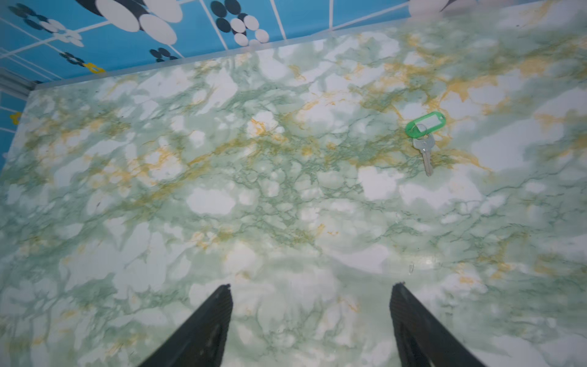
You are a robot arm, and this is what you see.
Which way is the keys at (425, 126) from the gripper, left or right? right
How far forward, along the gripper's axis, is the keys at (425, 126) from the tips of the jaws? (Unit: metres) 0.19
